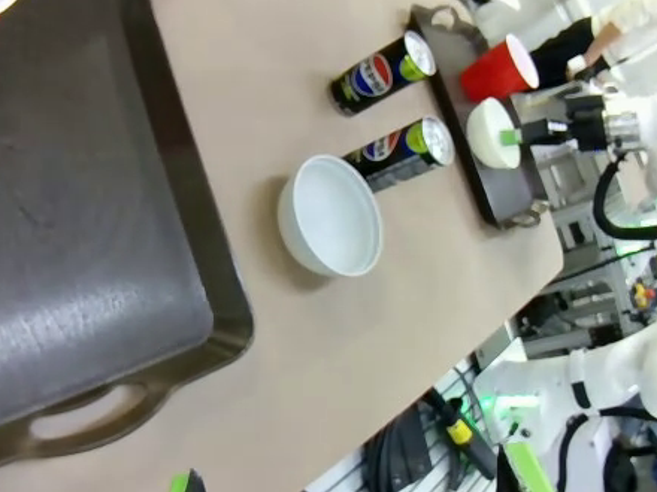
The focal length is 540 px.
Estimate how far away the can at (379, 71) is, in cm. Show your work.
Actual size ≈ 4.8 cm
Edges: (370, 56), (393, 93)
Apparent size = √((393 - 370)² + (93 - 56)²) = 44 px
Distance = focal length × actual size / apparent size = 540 × 4.8 / 44 = 58.9 cm
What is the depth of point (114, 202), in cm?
37.5
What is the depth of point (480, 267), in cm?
78.2
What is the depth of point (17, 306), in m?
0.31
